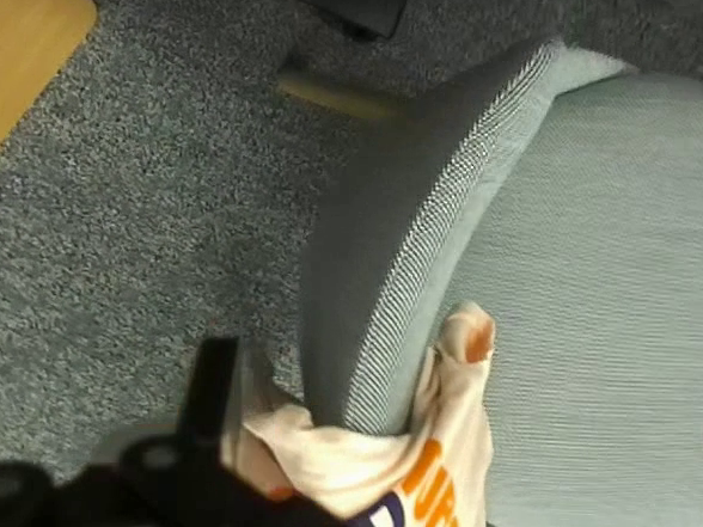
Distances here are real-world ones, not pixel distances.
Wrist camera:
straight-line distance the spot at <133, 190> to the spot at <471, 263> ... 57 cm
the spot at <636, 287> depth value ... 80 cm
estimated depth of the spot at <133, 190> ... 116 cm
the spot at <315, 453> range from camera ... 40 cm
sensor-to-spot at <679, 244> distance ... 80 cm
